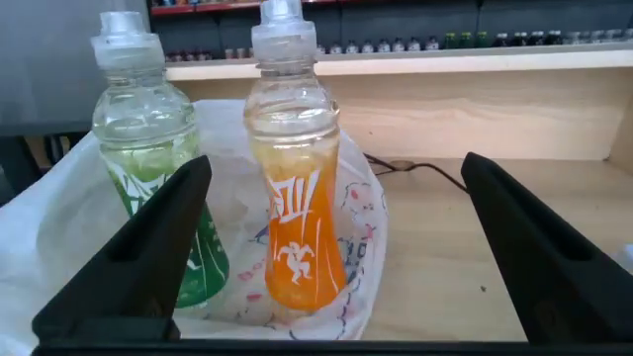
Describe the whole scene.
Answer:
Dark gripper fingers frame a light wooden surface where a green bottle and an orange bottle stand against a crumpled white plastic bag. A black cable lies behind them. In the background, a wooden shelf runs across the view, with rows of small items above it.
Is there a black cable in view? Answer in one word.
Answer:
Yes
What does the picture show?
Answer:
Two plastic bottles, one green and one orange, stand by a white plastic bag on a light wooden surface, with dark gripper fingers in the foreground.
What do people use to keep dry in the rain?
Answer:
An umbrella or a raincoat
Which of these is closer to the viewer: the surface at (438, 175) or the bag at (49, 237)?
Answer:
The bag at (49, 237)
